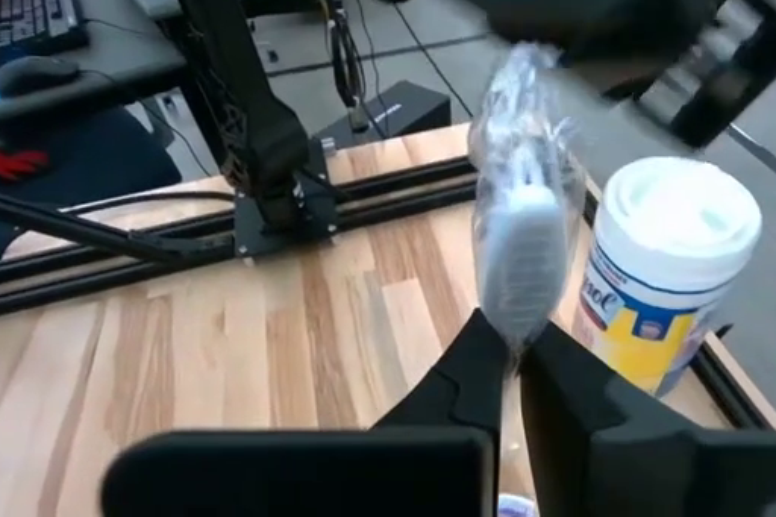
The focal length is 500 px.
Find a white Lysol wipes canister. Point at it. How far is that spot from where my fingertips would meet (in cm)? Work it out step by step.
Where the fingertips would meet: at (511, 331), depth: about 10.9 cm
White Lysol wipes canister: at (679, 216), depth: about 32.8 cm
Forward = object depth - fingertip depth = 32.8 - 10.9 = 21.9 cm
Right of the fingertips: about 13.3 cm
Down from the fingertips: about -3.9 cm
Distance = sqrt(forward^2 + right^2 + down^2) = sqrt(21.9^2 + 13.3^2 + (-3.9)^2) = 25.9 cm
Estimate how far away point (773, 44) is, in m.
0.176
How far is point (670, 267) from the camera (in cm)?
31.7
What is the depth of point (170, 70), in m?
0.849
